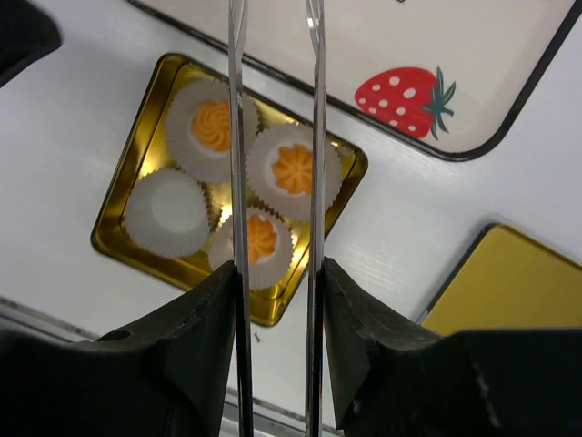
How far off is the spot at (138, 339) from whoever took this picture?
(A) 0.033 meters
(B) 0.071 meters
B
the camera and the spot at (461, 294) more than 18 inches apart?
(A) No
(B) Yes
A
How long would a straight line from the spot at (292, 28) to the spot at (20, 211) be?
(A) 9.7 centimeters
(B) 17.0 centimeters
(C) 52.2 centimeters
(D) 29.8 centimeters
D
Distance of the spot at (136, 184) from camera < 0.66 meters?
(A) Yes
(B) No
A
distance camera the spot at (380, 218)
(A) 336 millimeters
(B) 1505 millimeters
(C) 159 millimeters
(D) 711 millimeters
A
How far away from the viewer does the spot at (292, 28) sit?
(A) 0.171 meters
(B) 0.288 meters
B
